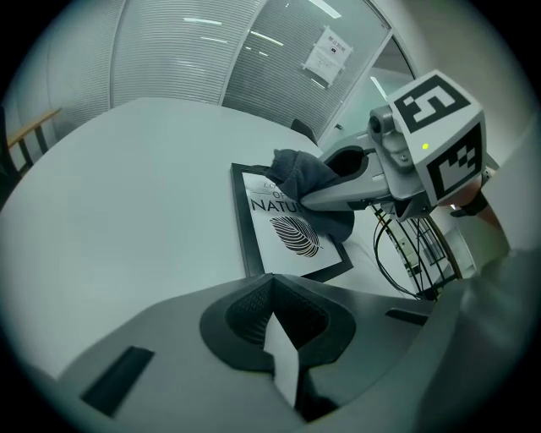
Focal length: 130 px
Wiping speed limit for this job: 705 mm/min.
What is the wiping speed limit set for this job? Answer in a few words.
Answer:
705 mm/min
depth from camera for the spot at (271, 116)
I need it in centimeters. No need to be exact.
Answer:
103
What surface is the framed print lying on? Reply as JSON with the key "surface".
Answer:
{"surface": "white table"}
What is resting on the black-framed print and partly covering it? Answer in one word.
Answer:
Cloth
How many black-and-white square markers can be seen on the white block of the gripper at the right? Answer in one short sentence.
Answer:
Two square markers can be seen on the block.
